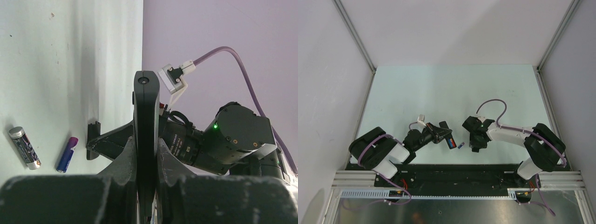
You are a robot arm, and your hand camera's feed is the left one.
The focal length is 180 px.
Judging by eye, the surface at (215, 55) is 74.1 centimeters from the camera.
Seen from the camera, the remote control at pixel (93, 135) lies at a depth of 29.2 centimeters.
A straight line from the surface at (108, 122) to the remote control at pixel (93, 135) would be 8.4 centimeters long.
The camera is separated from the surface at (245, 125) by 21.2 centimeters.
